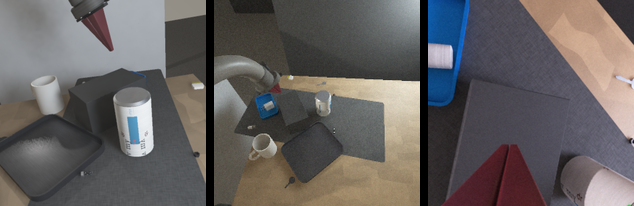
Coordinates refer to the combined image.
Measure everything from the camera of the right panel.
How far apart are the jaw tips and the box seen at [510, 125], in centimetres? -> 6.4 cm
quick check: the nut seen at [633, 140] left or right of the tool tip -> Right
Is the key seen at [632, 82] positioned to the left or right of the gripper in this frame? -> Right
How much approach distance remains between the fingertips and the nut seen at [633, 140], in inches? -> 8.0 in
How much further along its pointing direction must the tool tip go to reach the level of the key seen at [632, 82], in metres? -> 0.221 m
